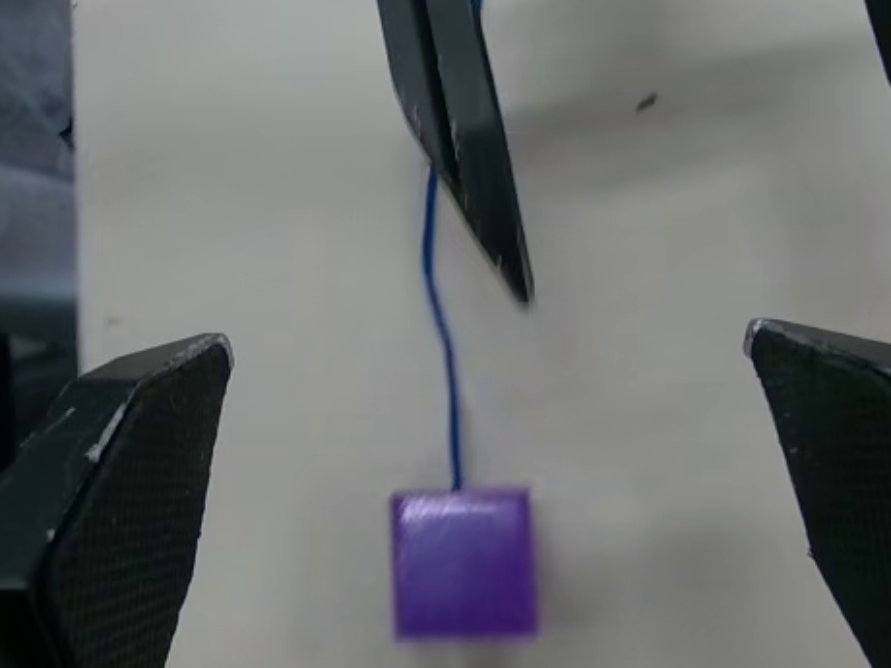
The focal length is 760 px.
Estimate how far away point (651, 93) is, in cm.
20.4
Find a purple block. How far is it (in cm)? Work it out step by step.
Position in the image: (463, 545)
Opposite edges: (462, 489), (466, 637)
Size in the image = √((466 - 462)² + (637 - 489)²) = 148 px
Actual size ≈ 2.7 cm
Depth = focal length × actual size / size in the image = 760 × 2.7 / 148 = 13.9 cm
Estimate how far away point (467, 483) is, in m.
0.173
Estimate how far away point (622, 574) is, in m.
0.149
